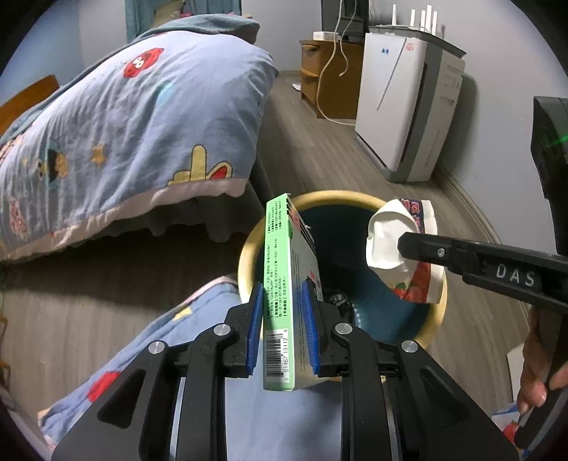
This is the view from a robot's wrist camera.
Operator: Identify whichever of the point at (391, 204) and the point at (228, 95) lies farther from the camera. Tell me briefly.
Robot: It's the point at (228, 95).
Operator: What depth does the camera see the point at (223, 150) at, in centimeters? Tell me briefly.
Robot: It's 20.9 centimetres away.
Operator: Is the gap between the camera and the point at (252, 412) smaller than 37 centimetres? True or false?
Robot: True.
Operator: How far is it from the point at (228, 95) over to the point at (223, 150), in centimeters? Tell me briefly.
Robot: The distance is about 6.5 centimetres.
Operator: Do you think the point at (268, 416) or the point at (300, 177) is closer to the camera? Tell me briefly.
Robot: the point at (268, 416)
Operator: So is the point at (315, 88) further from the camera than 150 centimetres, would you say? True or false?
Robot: False.
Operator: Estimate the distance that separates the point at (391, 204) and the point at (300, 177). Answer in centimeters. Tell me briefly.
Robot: About 64.6 centimetres apart.
